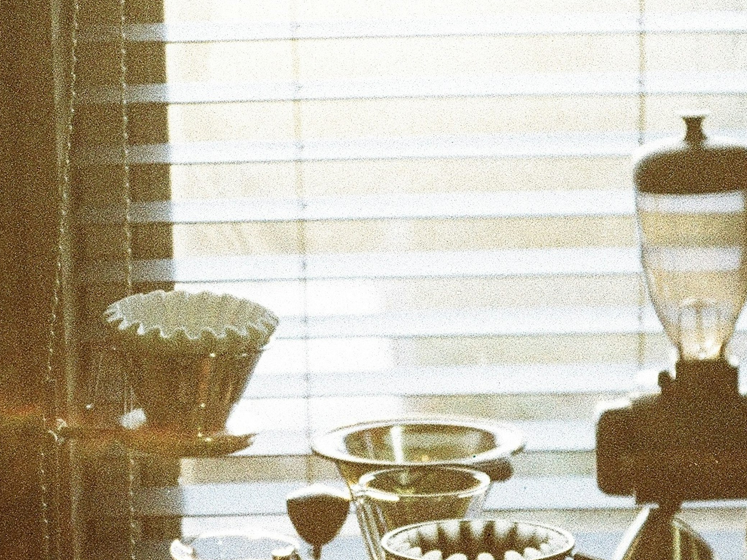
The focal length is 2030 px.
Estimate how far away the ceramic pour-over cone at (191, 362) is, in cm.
173.3
